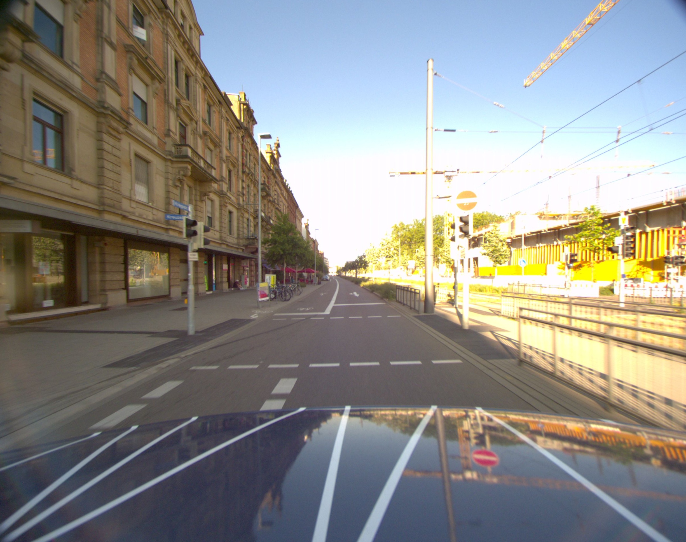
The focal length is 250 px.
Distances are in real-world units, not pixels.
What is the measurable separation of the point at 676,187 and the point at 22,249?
41738 mm

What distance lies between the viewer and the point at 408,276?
54520mm

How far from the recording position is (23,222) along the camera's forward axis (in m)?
7.14

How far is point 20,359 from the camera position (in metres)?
5.24

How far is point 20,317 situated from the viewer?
802 centimetres

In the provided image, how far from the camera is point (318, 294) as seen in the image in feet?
73.6

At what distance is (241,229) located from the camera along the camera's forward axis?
2638 centimetres

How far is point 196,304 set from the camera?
1405cm

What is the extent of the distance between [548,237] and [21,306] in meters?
47.6

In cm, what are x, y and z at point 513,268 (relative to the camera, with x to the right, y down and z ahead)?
(2154, -34, 3169)

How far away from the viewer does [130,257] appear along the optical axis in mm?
13041

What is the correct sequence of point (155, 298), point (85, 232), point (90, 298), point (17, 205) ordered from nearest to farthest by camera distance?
point (17, 205)
point (85, 232)
point (90, 298)
point (155, 298)

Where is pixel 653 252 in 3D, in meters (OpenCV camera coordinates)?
(28.86, -1.73, 23.13)

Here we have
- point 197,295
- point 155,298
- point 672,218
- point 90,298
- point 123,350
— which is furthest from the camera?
point 672,218

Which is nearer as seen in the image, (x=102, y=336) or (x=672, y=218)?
(x=102, y=336)

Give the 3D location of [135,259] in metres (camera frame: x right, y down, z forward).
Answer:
(-10.41, -0.57, 13.05)

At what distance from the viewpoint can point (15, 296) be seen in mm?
9884

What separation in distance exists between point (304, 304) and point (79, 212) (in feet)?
34.3

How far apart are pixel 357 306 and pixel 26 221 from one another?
11000 millimetres

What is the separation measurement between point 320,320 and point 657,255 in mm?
29425

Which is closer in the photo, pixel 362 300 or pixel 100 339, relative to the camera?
pixel 100 339

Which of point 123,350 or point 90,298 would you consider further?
point 90,298

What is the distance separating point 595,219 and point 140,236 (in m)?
34.0
